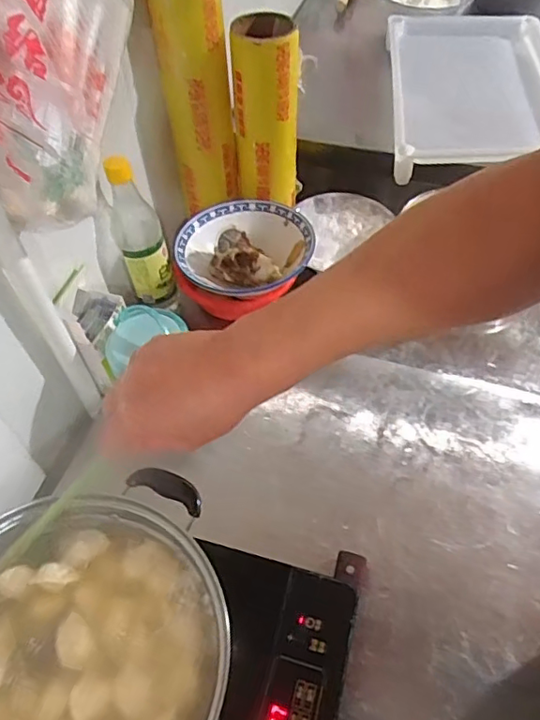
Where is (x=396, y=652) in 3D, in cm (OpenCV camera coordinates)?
(12.6, 29.1, 55.1)

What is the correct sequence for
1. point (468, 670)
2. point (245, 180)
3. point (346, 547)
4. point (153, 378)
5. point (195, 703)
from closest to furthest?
point (153, 378) → point (195, 703) → point (468, 670) → point (346, 547) → point (245, 180)

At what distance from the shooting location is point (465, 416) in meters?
0.710

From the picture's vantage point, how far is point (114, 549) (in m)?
0.521

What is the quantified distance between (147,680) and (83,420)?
34.5cm

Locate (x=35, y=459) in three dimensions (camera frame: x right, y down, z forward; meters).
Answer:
(-0.286, 0.121, 0.673)

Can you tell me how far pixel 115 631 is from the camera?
0.481m

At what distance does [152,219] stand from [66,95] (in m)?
0.265

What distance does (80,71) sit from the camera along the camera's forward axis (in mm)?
474

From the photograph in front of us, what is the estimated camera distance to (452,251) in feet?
1.049

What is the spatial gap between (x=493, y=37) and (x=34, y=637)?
3.968ft

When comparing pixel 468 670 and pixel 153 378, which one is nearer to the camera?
pixel 153 378

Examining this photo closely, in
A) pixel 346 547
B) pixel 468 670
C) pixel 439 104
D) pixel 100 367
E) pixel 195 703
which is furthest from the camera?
pixel 439 104

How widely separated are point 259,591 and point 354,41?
1165 mm

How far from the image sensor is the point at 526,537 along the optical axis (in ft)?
2.021

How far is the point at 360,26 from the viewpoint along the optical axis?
1198mm

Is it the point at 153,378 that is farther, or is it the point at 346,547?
the point at 346,547

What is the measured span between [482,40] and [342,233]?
535mm

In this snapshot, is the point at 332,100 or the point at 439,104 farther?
the point at 332,100

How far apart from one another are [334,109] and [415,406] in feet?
3.011

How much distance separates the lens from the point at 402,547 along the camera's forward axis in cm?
61.4

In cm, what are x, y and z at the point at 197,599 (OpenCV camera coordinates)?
(-6.3, 20.6, 47.6)

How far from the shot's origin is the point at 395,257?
0.327 m
